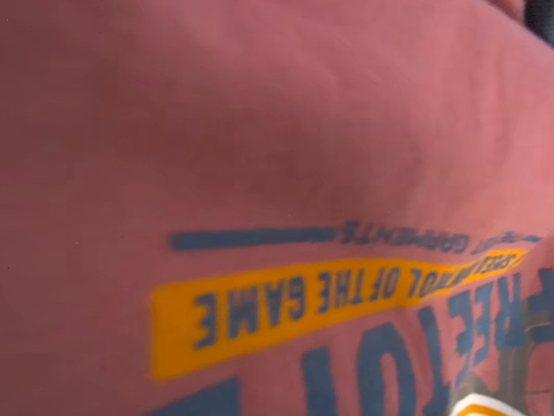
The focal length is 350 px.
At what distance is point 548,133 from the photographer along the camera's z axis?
86 mm

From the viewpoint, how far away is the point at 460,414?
0.108 m

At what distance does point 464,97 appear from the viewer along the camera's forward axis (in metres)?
0.077

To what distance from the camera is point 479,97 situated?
0.256 feet

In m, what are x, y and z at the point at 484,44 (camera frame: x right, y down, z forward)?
(0.047, -0.034, 0.077)

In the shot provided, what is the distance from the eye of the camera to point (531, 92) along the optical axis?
0.269 feet

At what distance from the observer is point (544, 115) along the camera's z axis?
3.33 inches

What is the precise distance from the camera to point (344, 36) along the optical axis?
0.067 metres

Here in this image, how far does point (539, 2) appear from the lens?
4.36 inches

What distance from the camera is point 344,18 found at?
0.067 m
